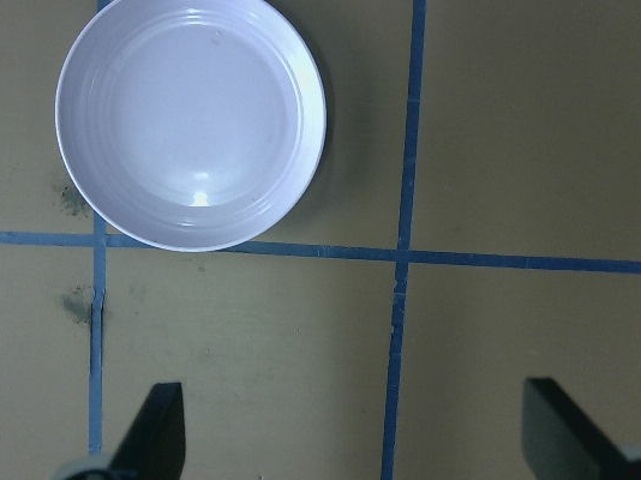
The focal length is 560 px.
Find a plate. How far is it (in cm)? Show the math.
Position in the image: (191, 111)
Opposite edges: (55, 115), (324, 115)
Size in the image = 324 - 55 = 269 px
True size ~ 19.8 cm
Distance = focal length * true size / size in the image = 560 * 19.8 / 269 = 41.2 cm
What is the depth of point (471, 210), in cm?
43.5
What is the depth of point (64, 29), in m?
0.428
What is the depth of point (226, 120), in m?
0.429
